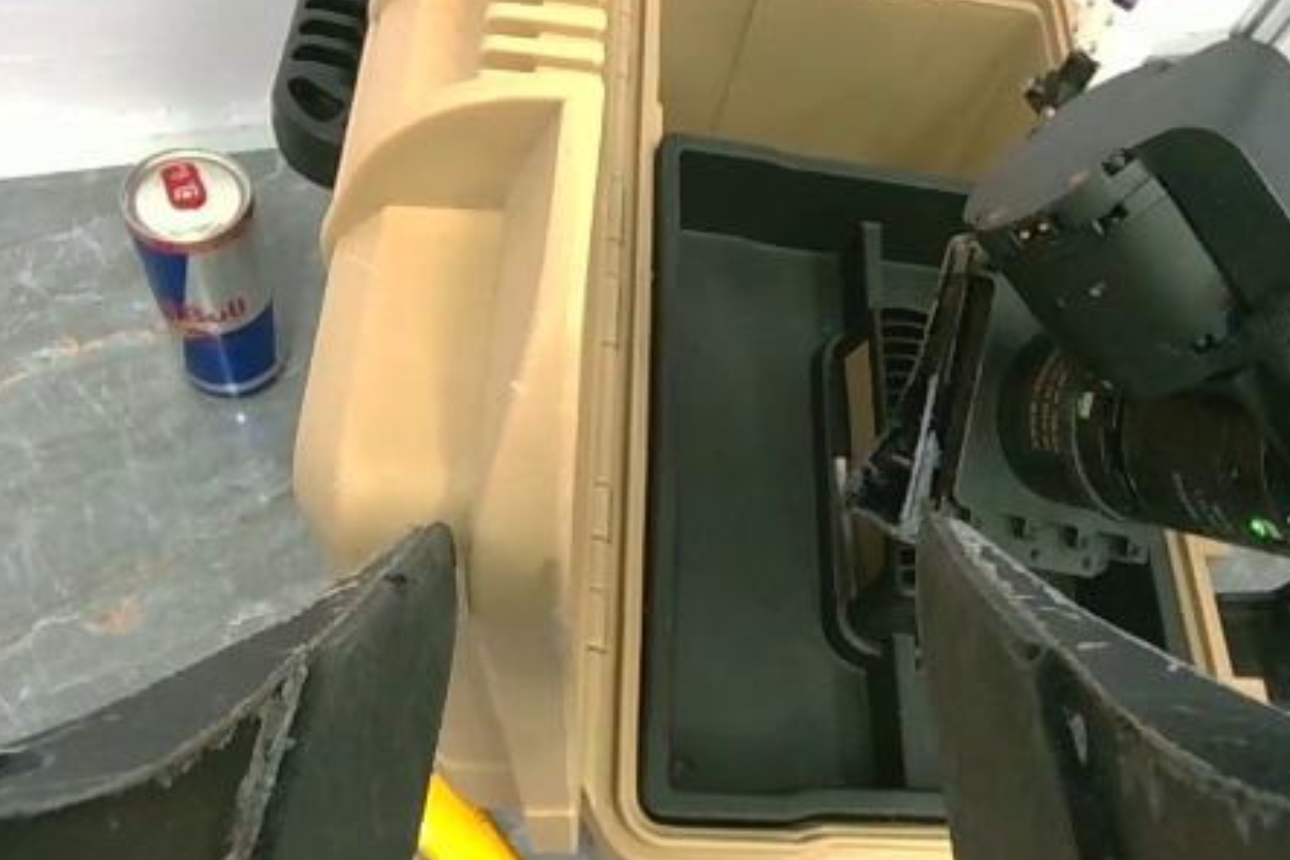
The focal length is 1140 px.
Side to side, the width of the can is about 47 millimetres.
